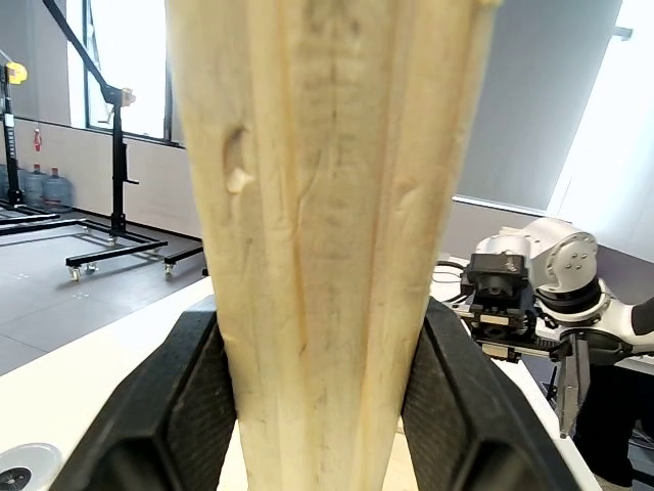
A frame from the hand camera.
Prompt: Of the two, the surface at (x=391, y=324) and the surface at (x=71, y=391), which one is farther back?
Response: Probably the surface at (x=71, y=391).

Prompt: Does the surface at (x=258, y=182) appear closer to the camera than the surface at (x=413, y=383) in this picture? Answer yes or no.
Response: yes

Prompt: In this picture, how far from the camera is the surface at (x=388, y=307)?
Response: I'd say 2.5 inches.

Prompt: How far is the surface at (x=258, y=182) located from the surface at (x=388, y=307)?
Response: The distance is about 1.4 inches.

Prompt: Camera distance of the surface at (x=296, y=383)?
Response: It's about 2.7 inches away.

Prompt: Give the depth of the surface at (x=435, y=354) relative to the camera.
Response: Roughly 2.5 inches.

